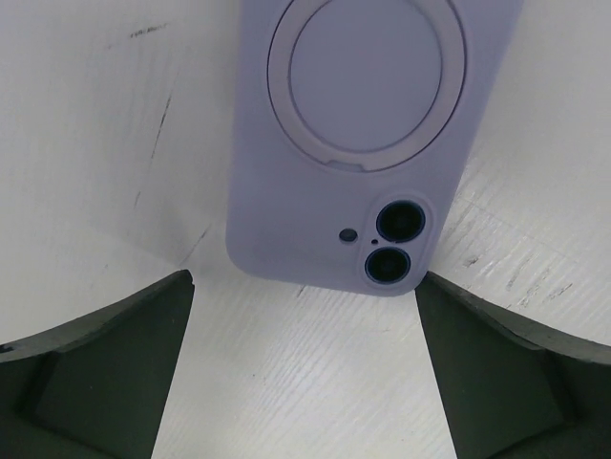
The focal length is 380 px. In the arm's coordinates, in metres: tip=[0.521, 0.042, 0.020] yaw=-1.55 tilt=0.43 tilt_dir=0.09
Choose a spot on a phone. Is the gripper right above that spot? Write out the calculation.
Phone: pixel (361, 96)
Spot straight below the gripper: (303, 278)
Offset right in the image ~ 0.018 m
Offset up in the image ~ 0.071 m
Image right, in the arm's axes = (cos(yaw), sin(yaw)) = (cos(-1.55), sin(-1.55)) = (0.021, -1.000)
Image up, in the arm's axes = (-sin(yaw), cos(yaw)) = (1.000, 0.021)
Move = offset right * image right + offset up * image up = 0.018 * (0.021, -1.000) + 0.071 * (1.000, 0.021) = (0.071, -0.017) m
New position = tip + move = (0.521, 0.042) + (0.071, -0.017) = (0.592, 0.025) m
Distance to move = sqrt(0.071**2 + (-0.017)**2) = 0.073 m
Lined up (within 0.02 m)? 0.073 >= 0.02, so no
